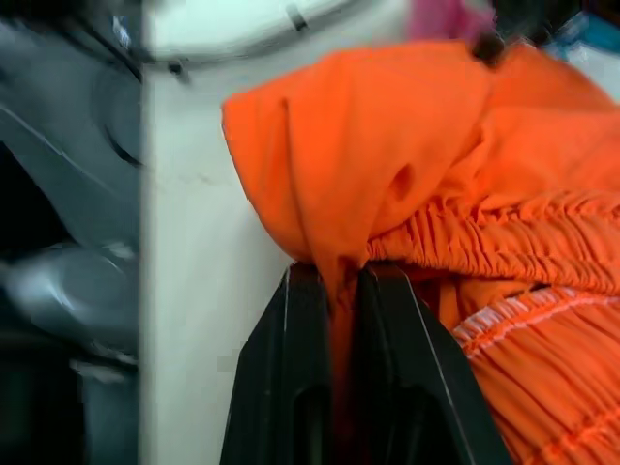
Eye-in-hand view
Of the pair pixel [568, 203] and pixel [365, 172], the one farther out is pixel [568, 203].
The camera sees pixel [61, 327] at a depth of 30.5 centimeters.
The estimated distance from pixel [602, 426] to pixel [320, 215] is 6.2 centimeters.
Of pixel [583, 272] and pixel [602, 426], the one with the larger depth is pixel [583, 272].
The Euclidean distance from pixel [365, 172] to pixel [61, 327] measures 32.1 centimeters.
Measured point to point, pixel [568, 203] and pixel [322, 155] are 6.9 centimeters apart.
